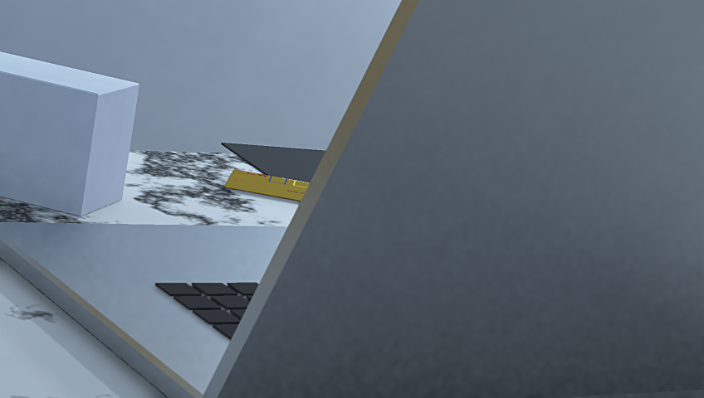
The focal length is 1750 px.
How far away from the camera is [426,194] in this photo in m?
0.627

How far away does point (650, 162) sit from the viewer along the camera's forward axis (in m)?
0.670

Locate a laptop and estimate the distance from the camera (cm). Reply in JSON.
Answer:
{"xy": [442, 227], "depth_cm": 64.5}

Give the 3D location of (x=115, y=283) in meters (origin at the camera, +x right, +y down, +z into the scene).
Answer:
(-0.108, 0.039, 0.795)

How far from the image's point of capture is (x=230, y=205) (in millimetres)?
1036

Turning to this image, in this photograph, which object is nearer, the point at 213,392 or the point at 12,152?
the point at 213,392

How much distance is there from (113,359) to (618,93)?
0.809 ft

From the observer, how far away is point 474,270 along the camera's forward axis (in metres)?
0.672

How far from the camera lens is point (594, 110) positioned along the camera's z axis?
2.078 ft

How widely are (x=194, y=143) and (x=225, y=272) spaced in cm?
69.1

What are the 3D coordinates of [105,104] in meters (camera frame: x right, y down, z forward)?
(-0.134, -0.051, 0.946)

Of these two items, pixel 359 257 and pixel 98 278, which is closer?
pixel 359 257

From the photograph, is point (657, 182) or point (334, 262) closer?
point (334, 262)

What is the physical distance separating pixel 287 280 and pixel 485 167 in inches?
3.24

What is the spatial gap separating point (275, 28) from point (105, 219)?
24.09 inches

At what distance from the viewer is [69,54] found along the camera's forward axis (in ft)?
4.695

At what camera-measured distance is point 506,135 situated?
0.623m

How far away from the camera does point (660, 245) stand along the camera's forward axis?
2.339 feet
